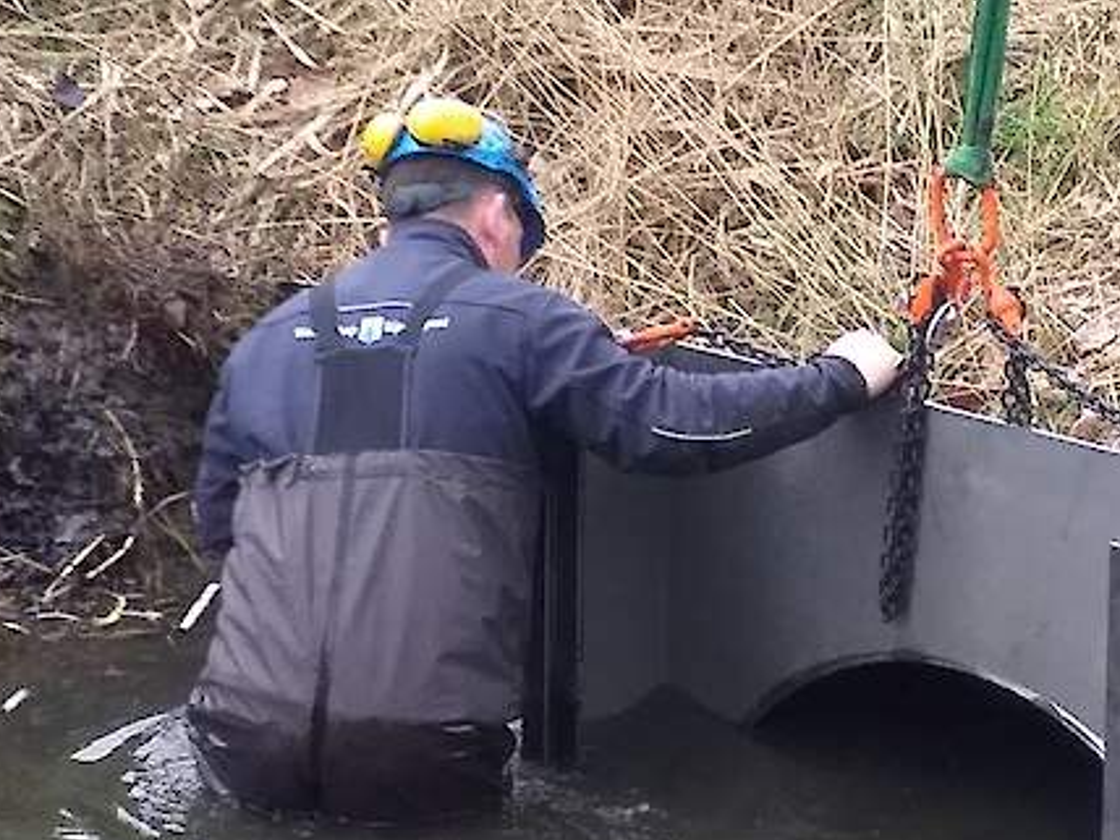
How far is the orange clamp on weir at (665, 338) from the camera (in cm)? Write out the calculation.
Edge pixels: (623, 346), (699, 324)
True size: about 17.6 cm
Size in pixels = sqrt((699 - 623)^2 + (346 - 324)^2) = 79 px
Focal length: about 2940 px
Distance from the camera = focal length * true size / size in pixels = 2940 * 17.6 / 79 = 655.0 cm
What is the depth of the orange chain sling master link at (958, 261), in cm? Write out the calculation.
Edge pixels: (934, 166), (934, 316)
True size: about 30.4 cm
Size in pixels = 316 - 166 = 150 px
Distance from the camera = focal length * true size / size in pixels = 2940 * 30.4 / 150 = 595.8 cm
